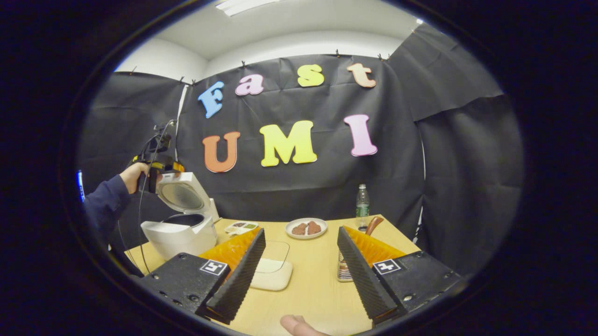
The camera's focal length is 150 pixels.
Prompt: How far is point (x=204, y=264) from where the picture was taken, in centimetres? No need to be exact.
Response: It's 6 centimetres away.

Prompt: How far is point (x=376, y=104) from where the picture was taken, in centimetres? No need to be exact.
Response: It's 85 centimetres away.

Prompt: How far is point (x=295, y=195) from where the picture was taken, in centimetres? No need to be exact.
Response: It's 92 centimetres away.

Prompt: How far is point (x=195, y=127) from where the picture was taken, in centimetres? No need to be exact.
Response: It's 93 centimetres away.

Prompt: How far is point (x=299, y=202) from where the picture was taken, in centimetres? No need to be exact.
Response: It's 92 centimetres away.

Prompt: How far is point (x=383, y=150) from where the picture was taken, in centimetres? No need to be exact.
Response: It's 84 centimetres away.

